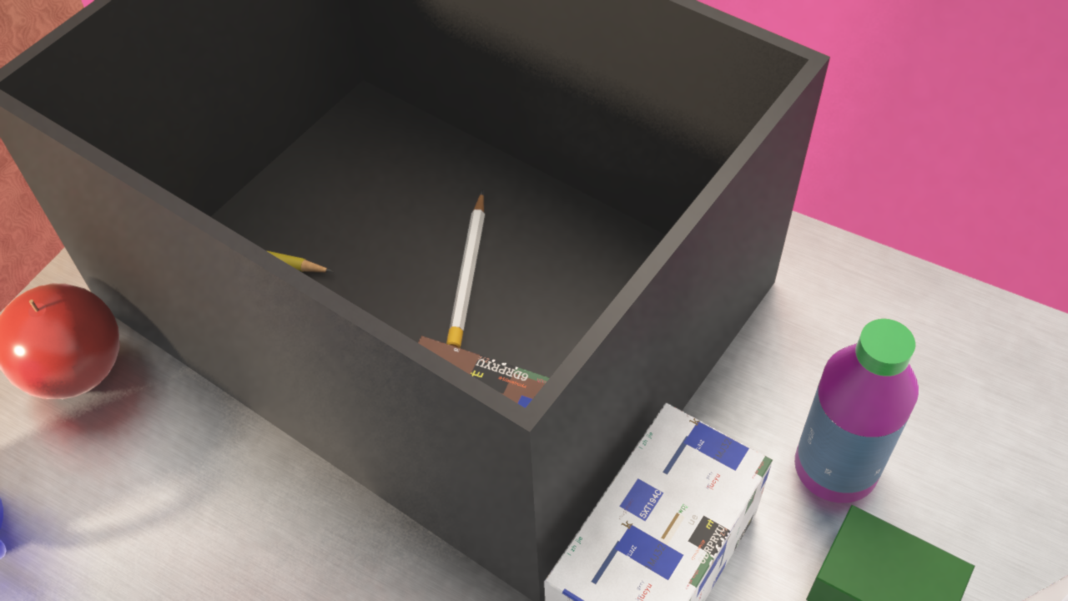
**Question:** As seen in the photo, which lies farther from the camera: the block seen at 887,565 or the pencil seen at 466,275?
Options: the pencil | the block
**Answer:** the pencil

**Question:** Identify the one closer to the camera: the bottle seen at 858,413 or pixel 408,43.
Options: pixel 408,43 | the bottle seen at 858,413
**Answer:** the bottle seen at 858,413

**Question:** What distance separates pixel 239,370 from the camera?
Options: 152.6 cm | 73.4 cm
**Answer:** 73.4 cm

**Question:** Let me know whether pixel 883,550 is farther from the camera than 50 cm.
Options: No | Yes
**Answer:** Yes

**Question:** What's farther from the viewpoint: pixel 383,293 or pixel 617,577?
Options: pixel 617,577 | pixel 383,293
**Answer:** pixel 383,293

